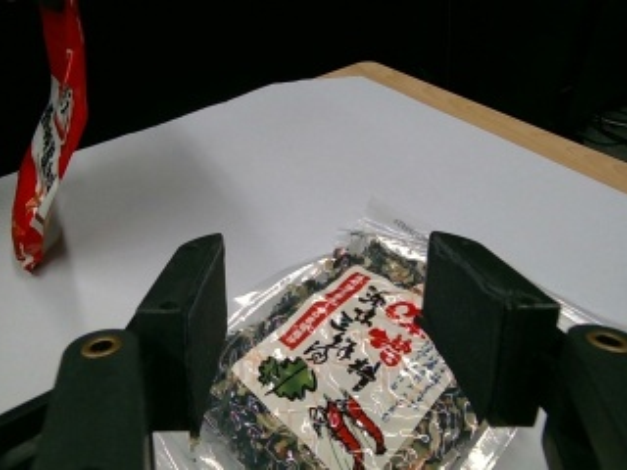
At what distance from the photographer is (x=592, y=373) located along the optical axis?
0.061m

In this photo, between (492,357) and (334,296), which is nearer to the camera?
(492,357)

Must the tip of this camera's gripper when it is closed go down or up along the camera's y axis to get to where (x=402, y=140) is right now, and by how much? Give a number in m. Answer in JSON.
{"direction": "up", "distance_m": 0.109}

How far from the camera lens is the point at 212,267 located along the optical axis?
0.279ft

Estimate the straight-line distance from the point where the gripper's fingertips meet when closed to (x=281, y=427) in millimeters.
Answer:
152

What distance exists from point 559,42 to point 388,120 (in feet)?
3.909

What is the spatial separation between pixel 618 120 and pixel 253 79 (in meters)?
1.469

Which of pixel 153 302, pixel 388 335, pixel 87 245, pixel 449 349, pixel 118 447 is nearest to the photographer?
pixel 118 447

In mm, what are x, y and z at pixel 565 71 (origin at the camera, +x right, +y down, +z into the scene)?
(819, -535, 1429)

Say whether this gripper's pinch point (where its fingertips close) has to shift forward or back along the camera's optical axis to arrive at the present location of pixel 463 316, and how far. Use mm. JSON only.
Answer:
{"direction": "back", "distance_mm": 27}

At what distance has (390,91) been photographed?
0.559 metres

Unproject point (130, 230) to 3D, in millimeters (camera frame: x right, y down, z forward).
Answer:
(-172, -5, 391)

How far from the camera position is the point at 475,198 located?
0.382m

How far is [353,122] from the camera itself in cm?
50.7

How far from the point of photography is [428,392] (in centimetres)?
23.7

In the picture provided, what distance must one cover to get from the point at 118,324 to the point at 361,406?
7.46 inches

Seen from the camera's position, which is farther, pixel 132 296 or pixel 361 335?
pixel 132 296

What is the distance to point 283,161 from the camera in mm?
458

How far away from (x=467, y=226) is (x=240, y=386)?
0.733 feet

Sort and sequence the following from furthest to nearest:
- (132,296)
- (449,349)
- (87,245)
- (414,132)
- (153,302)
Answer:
(414,132) > (87,245) > (132,296) > (449,349) > (153,302)

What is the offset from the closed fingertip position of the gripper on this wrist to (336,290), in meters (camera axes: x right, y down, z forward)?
(0.013, 0.032, 0.182)

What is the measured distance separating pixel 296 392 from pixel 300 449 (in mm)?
31

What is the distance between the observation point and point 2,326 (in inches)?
12.47

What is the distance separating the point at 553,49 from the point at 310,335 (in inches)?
59.05

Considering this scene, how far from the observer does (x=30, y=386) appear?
0.905 ft

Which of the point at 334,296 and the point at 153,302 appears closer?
the point at 153,302

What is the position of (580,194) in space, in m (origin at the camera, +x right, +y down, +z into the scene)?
(0.227, -0.034, 0.374)
